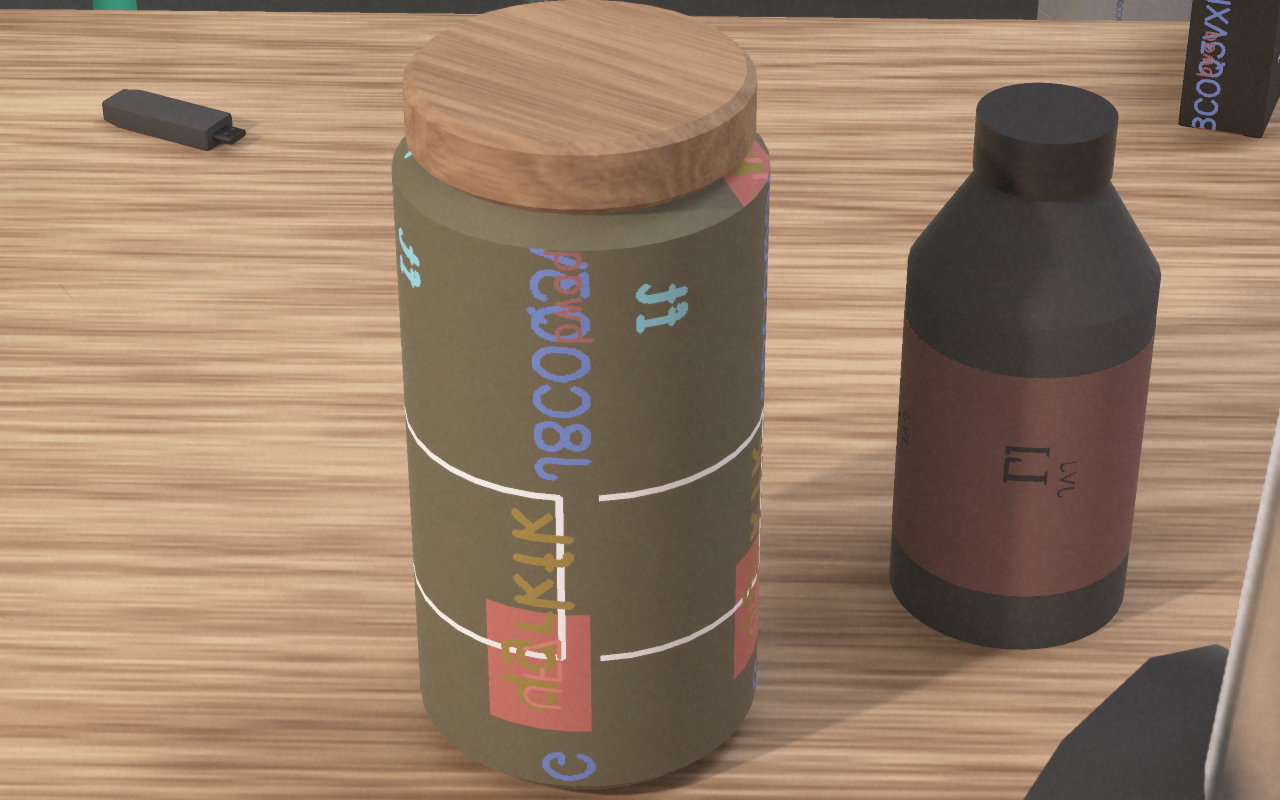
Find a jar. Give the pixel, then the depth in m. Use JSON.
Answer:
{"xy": [584, 385], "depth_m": 0.506}

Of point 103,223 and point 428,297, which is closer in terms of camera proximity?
point 428,297

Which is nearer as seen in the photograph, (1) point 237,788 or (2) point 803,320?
(1) point 237,788

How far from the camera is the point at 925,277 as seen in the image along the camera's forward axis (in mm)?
578

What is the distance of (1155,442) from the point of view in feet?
2.236

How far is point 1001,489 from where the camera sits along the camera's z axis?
1.921ft

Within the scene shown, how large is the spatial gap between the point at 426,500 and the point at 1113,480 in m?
0.156

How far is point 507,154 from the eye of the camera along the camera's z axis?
19.15 inches

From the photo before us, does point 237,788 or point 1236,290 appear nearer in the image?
point 237,788

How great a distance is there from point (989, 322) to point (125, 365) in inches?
10.19

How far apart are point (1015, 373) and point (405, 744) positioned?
15.4 cm

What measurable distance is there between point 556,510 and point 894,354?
0.217 meters

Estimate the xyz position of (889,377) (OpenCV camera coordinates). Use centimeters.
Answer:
(6.6, -0.6, 70.9)

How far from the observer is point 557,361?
503 mm

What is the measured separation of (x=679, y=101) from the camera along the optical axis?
49.8 cm

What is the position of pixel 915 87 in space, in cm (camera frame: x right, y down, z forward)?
(8.9, -10.1, 86.1)

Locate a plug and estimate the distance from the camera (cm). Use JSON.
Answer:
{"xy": [170, 119], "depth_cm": 82.4}

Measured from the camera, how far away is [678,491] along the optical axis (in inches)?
20.68

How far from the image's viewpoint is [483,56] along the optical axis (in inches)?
20.30
